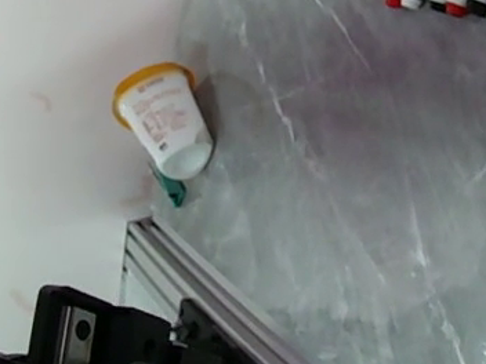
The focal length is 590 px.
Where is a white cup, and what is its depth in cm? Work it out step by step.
Pixel: (153, 99)
Edges: (145, 67), (178, 179)
Apparent span = √((178 − 145)² + (179 − 67)²) = 117 px
Actual span ≈ 12.7 cm
Distance = focal length × actual span / apparent span = 590 × 12.7 / 117 = 64.0 cm
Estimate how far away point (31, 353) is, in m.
0.142
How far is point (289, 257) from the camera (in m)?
0.492
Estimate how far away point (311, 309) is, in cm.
46.1
